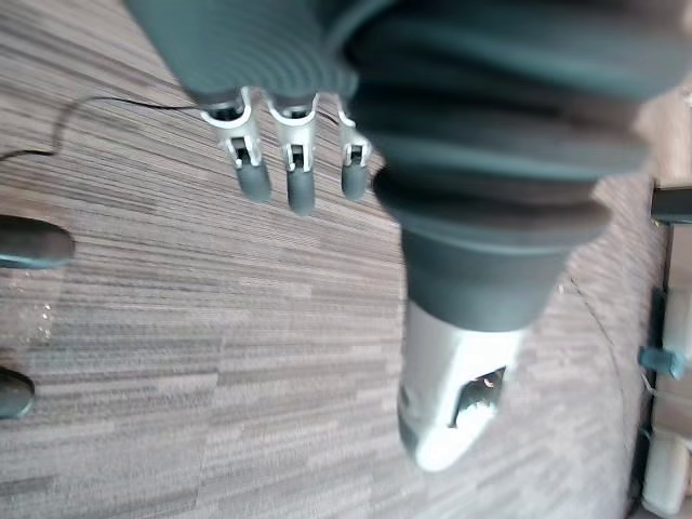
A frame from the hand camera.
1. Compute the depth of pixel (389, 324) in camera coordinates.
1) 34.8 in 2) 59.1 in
1) 34.8 in
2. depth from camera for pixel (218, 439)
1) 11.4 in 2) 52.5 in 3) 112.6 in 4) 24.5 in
4) 24.5 in
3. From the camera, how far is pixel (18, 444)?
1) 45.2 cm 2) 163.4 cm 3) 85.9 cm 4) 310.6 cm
1) 45.2 cm
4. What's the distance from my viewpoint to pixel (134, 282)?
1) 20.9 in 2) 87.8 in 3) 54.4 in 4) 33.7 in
1) 20.9 in
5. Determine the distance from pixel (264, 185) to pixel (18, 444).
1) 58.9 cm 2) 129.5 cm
1) 58.9 cm
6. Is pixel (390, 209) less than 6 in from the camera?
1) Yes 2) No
1) Yes
